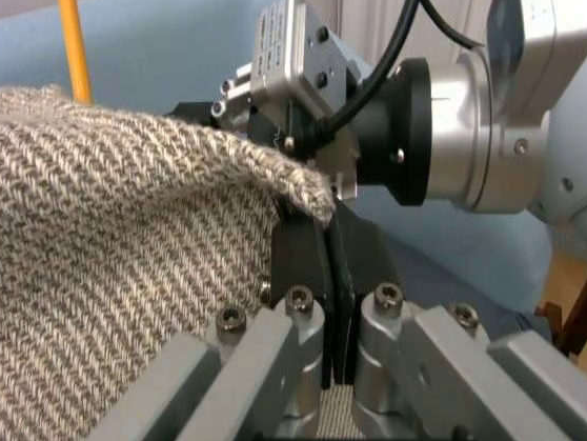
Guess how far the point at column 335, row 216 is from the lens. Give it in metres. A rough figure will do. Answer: Somewhere near 0.13 meters.
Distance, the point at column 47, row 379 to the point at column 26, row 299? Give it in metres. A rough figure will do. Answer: Roughly 0.02 meters.
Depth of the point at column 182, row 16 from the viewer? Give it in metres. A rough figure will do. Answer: The point at column 182, row 16 sits about 0.62 meters away.
